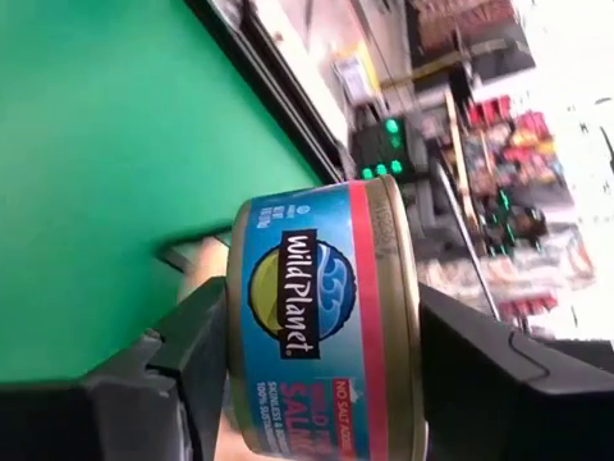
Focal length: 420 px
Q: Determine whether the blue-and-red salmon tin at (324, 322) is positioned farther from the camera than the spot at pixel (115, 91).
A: No
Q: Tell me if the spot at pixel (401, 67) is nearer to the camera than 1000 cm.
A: Yes
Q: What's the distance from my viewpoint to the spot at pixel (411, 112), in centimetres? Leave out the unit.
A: 353.1
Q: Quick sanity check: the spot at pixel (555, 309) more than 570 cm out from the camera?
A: No
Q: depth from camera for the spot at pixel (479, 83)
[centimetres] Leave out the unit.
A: 366.9
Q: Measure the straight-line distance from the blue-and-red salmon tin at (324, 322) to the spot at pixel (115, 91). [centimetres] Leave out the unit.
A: 24.0
